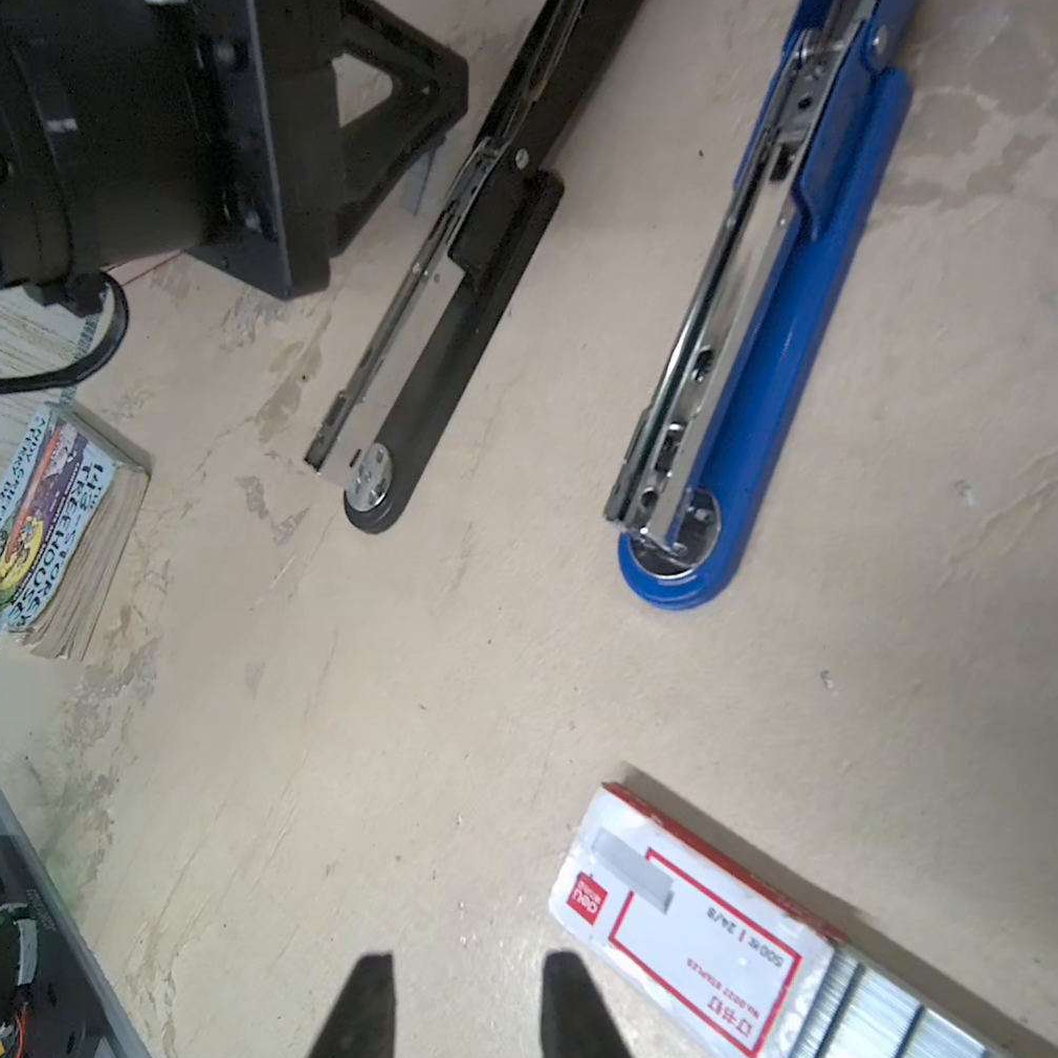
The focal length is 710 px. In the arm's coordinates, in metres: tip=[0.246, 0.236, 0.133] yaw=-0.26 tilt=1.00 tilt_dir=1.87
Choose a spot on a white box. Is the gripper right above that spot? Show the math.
White box: at (691, 928)
Going straight down, the gripper lands at: (742, 935)
Error right in the image ~ -0.013 m
Error up in the image ~ 0.002 m
Image right, in the arm's axes = (cos(yaw), sin(yaw)) = (cos(-0.26), sin(-0.26)) = (0.966, -0.257)
Image up, in the arm's axes = (-sin(yaw), cos(yaw)) = (0.257, 0.966)
Move = error right * image right + error up * image up = -0.013 * (0.966, -0.257) + 0.002 * (0.257, 0.966) = (-0.012, 0.005) m
Goal = tip + move = (0.246, 0.236) + (-0.012, 0.005) = (0.234, 0.241) m
Length of the move = sqrt((-0.012)**2 + 0.005**2) = 0.013 m
Lined up (within 0.02 m)? 0.013 < 0.02, so yes
